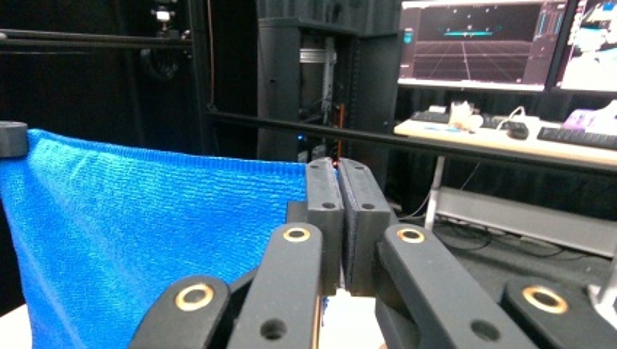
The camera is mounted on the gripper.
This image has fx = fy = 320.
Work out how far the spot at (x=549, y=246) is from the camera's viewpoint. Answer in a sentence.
The depth of the spot at (x=549, y=246) is 5.7 feet.

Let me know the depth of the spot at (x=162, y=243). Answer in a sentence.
In camera coordinates, the spot at (x=162, y=243) has a depth of 0.6 feet.

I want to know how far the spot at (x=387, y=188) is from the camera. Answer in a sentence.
Judging by eye, the spot at (x=387, y=188) is 6.8 feet from the camera.

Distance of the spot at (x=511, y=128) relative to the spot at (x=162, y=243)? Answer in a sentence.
The straight-line distance between the spot at (x=162, y=243) and the spot at (x=511, y=128) is 4.1 feet.

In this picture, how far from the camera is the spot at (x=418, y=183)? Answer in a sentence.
Measured from the camera, the spot at (x=418, y=183) is 6.4 feet away.

